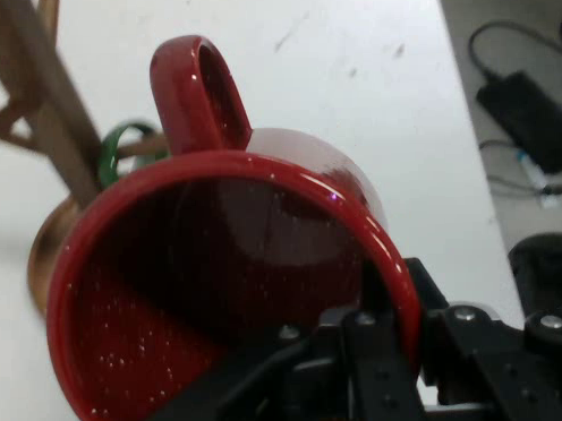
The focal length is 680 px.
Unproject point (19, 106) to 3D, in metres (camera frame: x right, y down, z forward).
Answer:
(-0.112, -0.045, 0.298)

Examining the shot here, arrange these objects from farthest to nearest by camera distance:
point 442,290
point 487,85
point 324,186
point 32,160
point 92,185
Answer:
point 487,85 > point 32,160 > point 442,290 > point 92,185 > point 324,186

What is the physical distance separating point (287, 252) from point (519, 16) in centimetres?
131.7

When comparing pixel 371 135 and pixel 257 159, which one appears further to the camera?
pixel 371 135

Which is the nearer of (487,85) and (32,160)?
(32,160)

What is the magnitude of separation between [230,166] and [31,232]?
1.268 ft

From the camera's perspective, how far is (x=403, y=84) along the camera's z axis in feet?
1.876

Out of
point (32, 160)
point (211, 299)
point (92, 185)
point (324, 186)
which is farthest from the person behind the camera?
point (32, 160)

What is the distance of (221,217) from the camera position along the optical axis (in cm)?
23.9

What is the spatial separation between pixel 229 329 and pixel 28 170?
345 millimetres

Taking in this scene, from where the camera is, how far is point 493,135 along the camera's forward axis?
1.251m

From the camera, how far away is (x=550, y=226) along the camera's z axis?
1.142 meters

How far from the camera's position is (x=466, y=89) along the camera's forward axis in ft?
4.288

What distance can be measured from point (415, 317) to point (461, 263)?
1.092ft

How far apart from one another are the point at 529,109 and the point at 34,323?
1.016 metres

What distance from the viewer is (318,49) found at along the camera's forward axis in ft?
1.957

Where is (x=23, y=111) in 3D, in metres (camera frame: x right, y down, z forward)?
(-0.112, -0.043, 0.301)

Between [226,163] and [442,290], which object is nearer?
[226,163]

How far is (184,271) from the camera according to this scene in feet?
0.801

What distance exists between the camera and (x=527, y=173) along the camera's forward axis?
1.198 meters

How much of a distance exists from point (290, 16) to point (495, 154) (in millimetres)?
717

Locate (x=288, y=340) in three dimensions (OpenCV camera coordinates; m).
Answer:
(0.002, 0.027, 0.144)

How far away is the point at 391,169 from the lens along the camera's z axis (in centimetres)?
52.6
